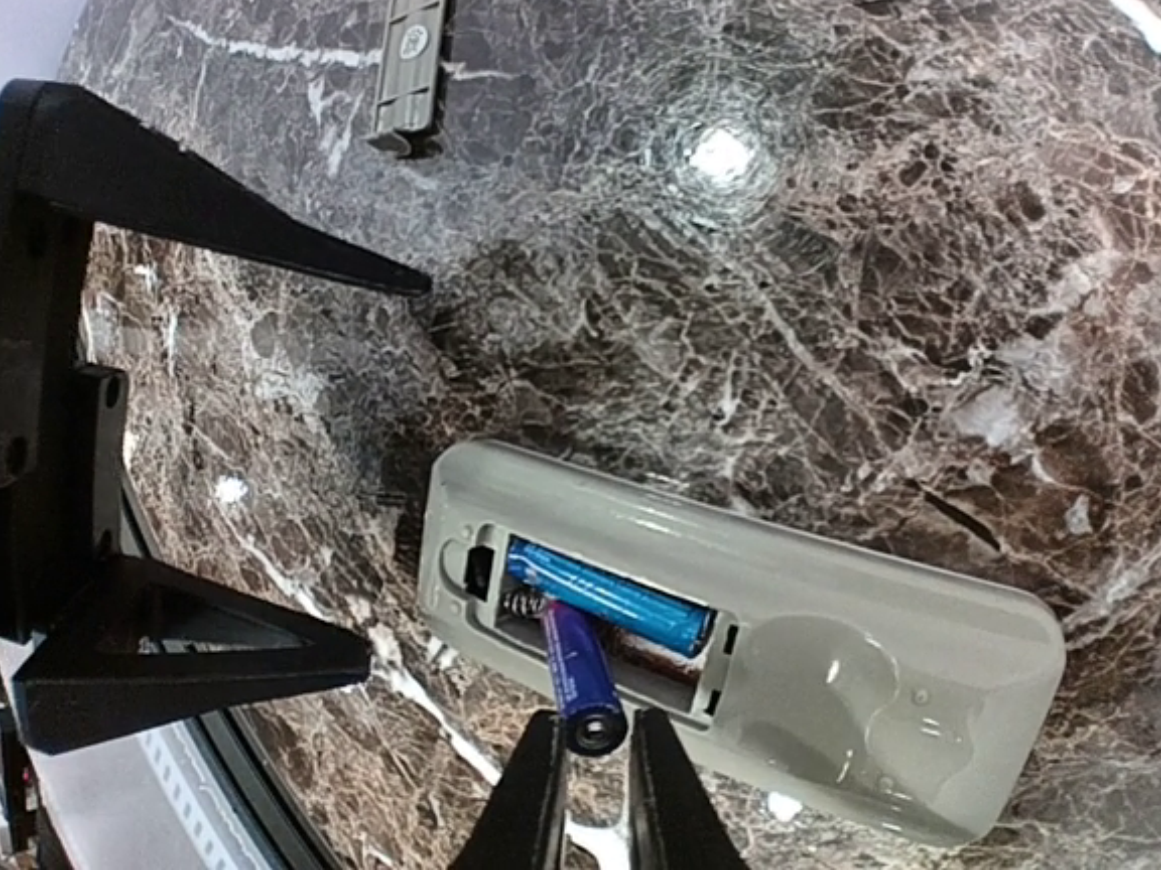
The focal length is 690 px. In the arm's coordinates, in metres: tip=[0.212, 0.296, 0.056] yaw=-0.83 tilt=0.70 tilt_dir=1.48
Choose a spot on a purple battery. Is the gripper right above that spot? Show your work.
Purple battery: pixel (597, 728)
Spot straight below the gripper: (600, 738)
Gap right in the picture ≈ 0.002 m
Gap up in the picture ≈ 0.004 m
Picture right, in the arm's axes = (cos(yaw), sin(yaw)) = (cos(-0.83), sin(-0.83)) = (0.675, -0.738)
Picture up, in the arm's axes = (-sin(yaw), cos(yaw)) = (0.738, 0.675)
Move = gap right × picture right + gap up × picture up = 0.002 × (0.675, -0.738) + 0.004 × (0.738, 0.675) = (0.004, 0.001) m
New position = tip + move = (0.212, 0.296) + (0.004, 0.001) = (0.216, 0.297) m
Length of the move = √(0.004² + 0.001²) = 0.004 m
Lined up (within 0.02 m)? 0.004 < 0.02, so yes
